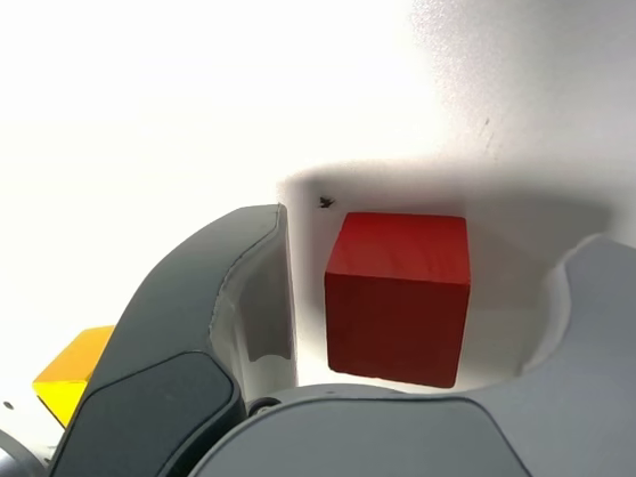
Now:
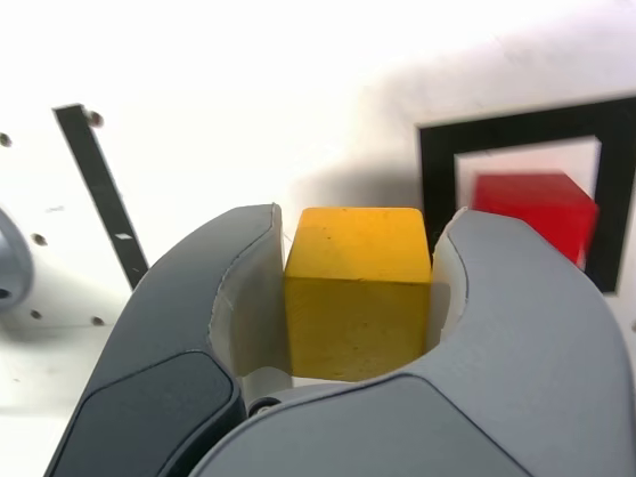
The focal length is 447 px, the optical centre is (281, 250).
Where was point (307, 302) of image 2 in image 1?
moved
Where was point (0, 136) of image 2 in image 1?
[5, 403]
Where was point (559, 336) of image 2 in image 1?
out of view
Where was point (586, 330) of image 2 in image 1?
out of view
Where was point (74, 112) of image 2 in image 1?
hidden
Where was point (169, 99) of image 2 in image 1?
hidden
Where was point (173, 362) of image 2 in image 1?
on the gripper
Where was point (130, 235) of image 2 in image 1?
hidden
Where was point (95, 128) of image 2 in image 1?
hidden
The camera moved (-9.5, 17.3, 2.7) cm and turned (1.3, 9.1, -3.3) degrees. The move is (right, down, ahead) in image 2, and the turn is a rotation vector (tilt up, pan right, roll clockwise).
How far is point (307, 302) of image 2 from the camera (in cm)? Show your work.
Match in image 1: it moved, so can't triangulate
Estimated depth ~ 12.1 cm
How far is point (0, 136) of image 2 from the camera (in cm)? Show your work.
Match in image 1: (5, 403)
Lens distortion: small
Without the rotation = (5, 403) rotated by (-1.3, -9.1, 3.3) degrees = (-118, 414)
Disparity in y = 414 - 136 = 278 px
Pixels from centre = 414 - 250 = 164 px
Depth = (focal length * move down - pixels from centre * move ahead) / disparity = (447 * 17.3 - 164 * 2.7) / 278 = (7733.1 - 442.8) / 278 = 7290.3 / 278 = 26.2 cm
